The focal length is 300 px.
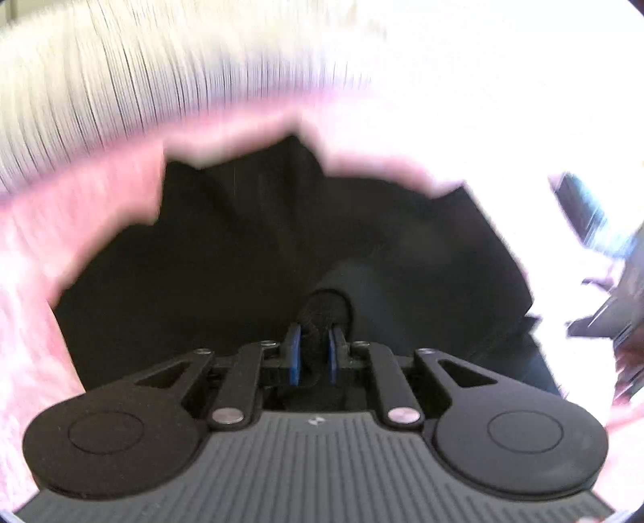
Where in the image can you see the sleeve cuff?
[326, 310]

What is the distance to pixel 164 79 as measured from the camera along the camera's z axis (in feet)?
0.883

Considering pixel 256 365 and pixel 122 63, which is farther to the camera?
pixel 122 63

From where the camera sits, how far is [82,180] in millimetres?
242

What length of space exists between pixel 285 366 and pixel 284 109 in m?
0.395

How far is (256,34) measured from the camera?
329mm

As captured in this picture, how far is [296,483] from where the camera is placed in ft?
0.131

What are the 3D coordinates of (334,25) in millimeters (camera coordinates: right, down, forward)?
(26, -423, 420)

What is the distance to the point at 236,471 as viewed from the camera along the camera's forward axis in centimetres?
4.1

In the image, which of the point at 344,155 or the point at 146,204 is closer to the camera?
the point at 146,204

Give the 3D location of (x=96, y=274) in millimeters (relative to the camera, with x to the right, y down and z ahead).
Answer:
(-191, 13, 205)

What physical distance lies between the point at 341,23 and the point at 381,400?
1.962ft

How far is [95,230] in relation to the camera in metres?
0.227

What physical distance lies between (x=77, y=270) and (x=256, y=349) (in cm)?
22.6

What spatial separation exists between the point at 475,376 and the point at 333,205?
0.247m

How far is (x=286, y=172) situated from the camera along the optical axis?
301mm

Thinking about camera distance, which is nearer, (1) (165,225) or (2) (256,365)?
(2) (256,365)

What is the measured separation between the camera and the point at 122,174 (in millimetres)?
264
